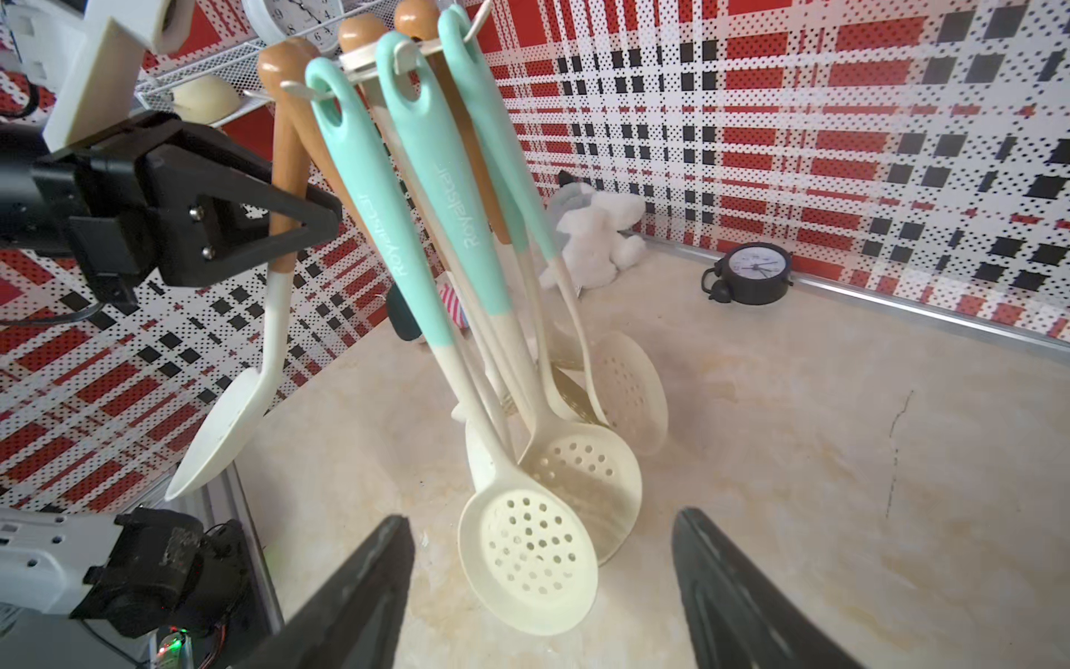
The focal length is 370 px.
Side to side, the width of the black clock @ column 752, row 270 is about 5 inches.
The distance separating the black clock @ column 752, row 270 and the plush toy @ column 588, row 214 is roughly 10 inches.
